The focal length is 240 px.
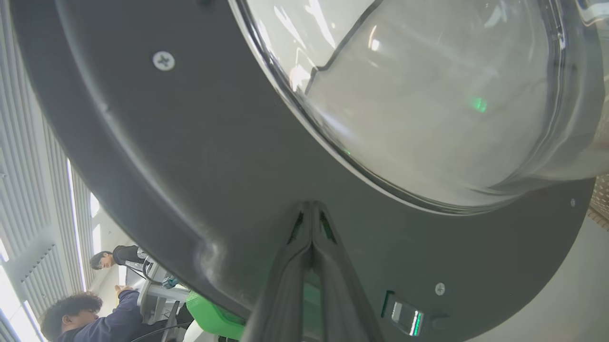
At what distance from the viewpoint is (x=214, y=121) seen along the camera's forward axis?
2.97 inches

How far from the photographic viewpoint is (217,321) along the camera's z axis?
0.192 metres
